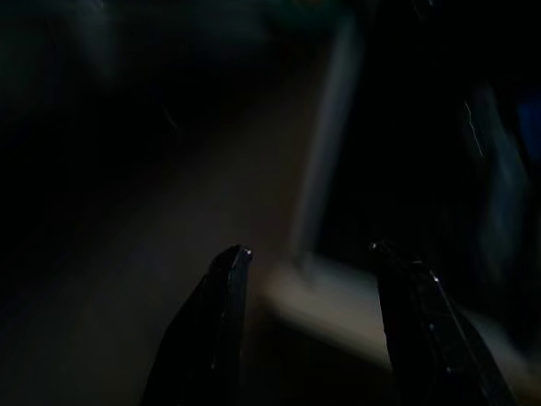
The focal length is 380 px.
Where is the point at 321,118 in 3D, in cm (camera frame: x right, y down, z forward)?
(11.7, -19.6, 85.3)

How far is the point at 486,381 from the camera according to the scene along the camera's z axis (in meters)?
0.06

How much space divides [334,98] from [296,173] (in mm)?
205

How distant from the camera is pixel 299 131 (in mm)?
853

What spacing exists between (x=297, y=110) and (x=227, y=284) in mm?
808

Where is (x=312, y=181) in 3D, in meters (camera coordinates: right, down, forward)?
(0.094, -0.049, 0.838)

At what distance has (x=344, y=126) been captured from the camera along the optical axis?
0.86 m

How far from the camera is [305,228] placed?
2.739 feet

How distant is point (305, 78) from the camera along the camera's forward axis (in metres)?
0.88

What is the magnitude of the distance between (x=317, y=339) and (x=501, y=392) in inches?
32.79

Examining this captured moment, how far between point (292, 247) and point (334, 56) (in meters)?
0.49

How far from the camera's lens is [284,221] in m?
0.83

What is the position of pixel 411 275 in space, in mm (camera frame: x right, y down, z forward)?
(33, 17, 84)

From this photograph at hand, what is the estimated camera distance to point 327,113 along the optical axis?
2.814ft

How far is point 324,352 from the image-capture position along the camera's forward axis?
2.740 feet

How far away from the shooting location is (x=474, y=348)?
0.229 ft
